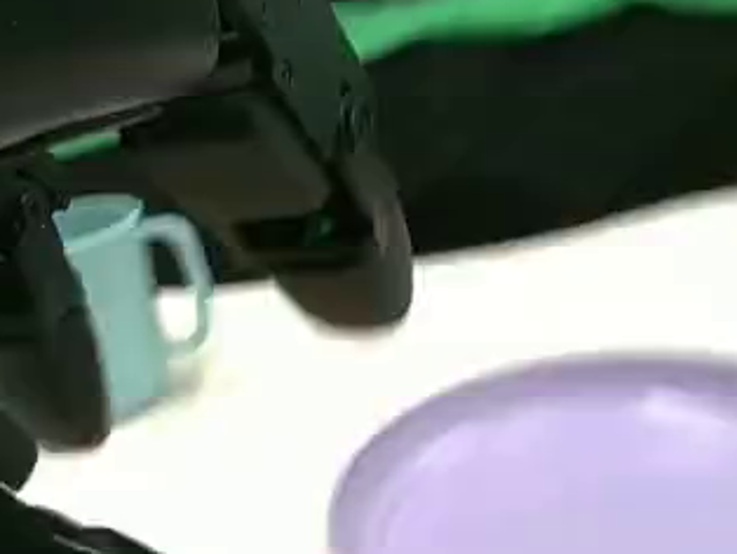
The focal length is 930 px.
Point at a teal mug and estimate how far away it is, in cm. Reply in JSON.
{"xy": [111, 238], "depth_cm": 42.5}
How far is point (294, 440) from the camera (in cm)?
42.2
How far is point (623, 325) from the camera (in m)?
0.457
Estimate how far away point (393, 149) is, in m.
0.857
